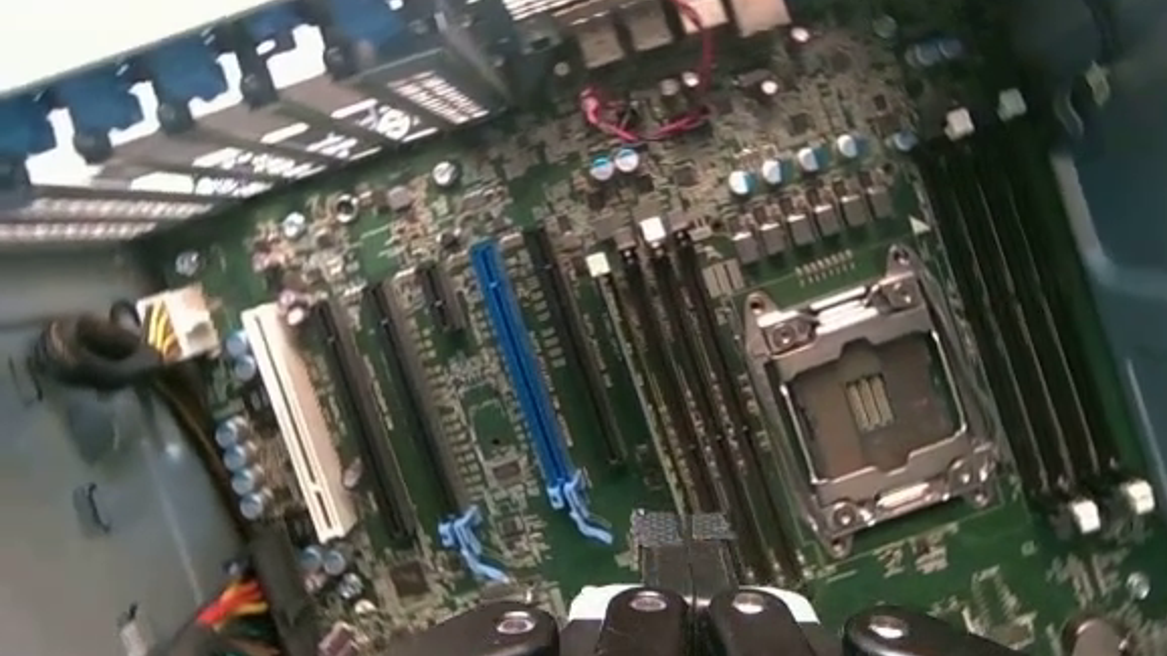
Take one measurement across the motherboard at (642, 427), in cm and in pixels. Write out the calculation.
Physical size ≈ 30.6 cm
Endpoints: (297, 541), (1083, 282)
Size in the image = sqrt((1083 - 297)^2 + (541 - 282)^2) = 828 px
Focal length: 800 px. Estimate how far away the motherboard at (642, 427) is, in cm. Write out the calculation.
Distance = focal length * physical size / size in the image = 800 * 30.6 / 828 = 29.6 cm
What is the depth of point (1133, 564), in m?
0.297
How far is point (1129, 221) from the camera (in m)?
0.266
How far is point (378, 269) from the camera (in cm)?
29.2
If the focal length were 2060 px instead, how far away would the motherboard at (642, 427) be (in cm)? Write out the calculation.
Distance = focal length * physical size / size in the image = 2060 * 30.6 / 828 = 76.1 cm
